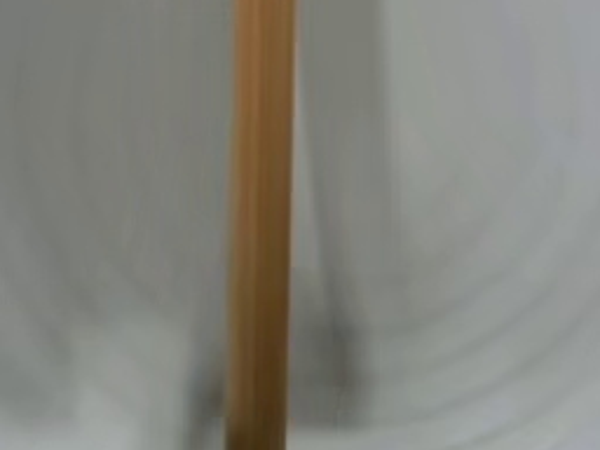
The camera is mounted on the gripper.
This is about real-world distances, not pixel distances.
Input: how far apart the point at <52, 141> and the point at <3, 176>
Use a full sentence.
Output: The real-world distance between the point at <52, 141> and the point at <3, 176> is approximately 0.009 meters.
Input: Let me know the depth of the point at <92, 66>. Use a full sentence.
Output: The point at <92, 66> is at a depth of 0.105 meters.
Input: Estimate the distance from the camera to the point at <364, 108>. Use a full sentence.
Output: The point at <364, 108> lies at roughly 0.111 meters from the camera.
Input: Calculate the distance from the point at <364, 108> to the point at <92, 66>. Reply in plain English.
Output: Straight-line distance, the point at <364, 108> to the point at <92, 66>: 0.039 meters.
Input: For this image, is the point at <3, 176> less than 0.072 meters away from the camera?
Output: no
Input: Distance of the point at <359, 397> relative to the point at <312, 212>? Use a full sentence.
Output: Taking depth into account, the point at <312, 212> and the point at <359, 397> are 0.030 meters apart.
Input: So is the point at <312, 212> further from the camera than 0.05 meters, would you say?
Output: yes
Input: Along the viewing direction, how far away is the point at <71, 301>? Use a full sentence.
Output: Seen from the camera, the point at <71, 301> lies at a depth of 0.110 meters.
